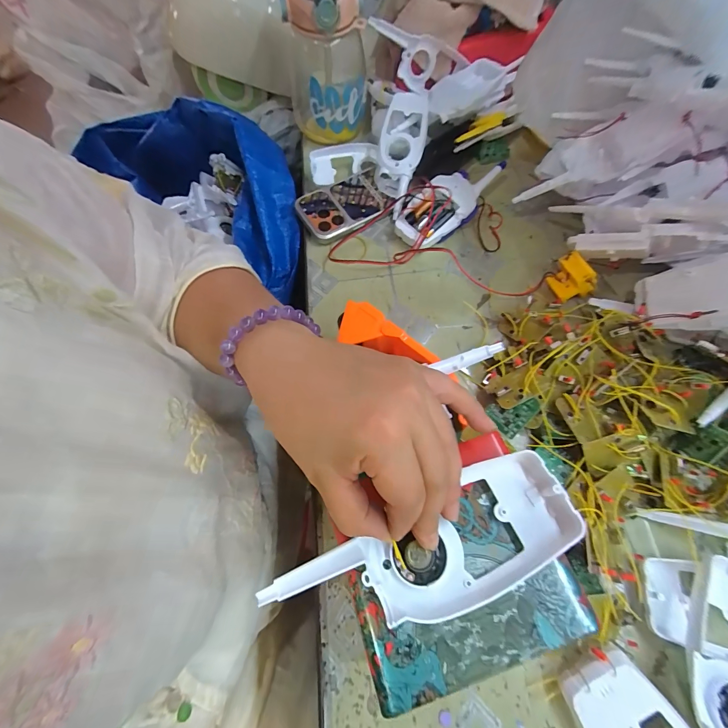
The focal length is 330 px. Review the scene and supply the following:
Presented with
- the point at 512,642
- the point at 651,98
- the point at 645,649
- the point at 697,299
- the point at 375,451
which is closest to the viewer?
the point at 375,451

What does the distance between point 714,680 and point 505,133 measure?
0.57 meters

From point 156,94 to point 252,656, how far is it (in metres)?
1.23

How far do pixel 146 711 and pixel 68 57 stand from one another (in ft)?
4.90

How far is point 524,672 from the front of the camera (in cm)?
22.5

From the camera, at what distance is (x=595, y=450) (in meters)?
0.26

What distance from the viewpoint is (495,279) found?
1.244 ft

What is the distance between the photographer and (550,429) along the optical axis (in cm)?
28.1

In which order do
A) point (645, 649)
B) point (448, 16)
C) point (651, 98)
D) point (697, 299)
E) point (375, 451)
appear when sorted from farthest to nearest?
1. point (448, 16)
2. point (651, 98)
3. point (697, 299)
4. point (645, 649)
5. point (375, 451)

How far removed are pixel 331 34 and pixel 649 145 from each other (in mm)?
372

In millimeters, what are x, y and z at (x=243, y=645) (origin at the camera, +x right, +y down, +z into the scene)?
(-100, 233, 269)

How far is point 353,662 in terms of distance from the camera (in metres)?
0.23

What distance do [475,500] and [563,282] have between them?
0.27 m

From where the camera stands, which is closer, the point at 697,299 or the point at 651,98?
the point at 697,299

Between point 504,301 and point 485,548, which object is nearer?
point 485,548

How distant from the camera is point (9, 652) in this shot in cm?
12.7

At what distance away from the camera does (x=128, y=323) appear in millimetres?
208

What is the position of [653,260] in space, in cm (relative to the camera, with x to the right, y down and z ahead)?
(29.2, -10.4, 32.8)

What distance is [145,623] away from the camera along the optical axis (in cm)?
17.3

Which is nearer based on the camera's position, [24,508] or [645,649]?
[24,508]

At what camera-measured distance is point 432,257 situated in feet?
1.28

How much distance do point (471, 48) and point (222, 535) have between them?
2.104ft

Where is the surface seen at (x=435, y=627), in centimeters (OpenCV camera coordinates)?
(3.6, 13.4, 16.6)
